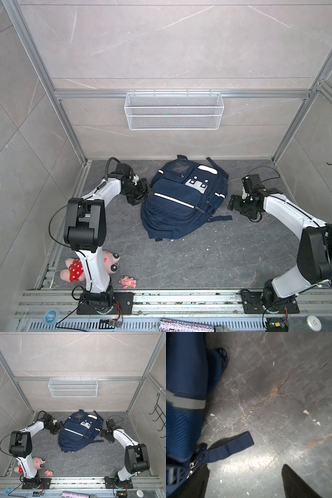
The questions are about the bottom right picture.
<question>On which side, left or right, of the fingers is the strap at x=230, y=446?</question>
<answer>left</answer>
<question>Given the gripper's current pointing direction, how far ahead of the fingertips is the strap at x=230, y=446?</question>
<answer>7.2 centimetres</answer>
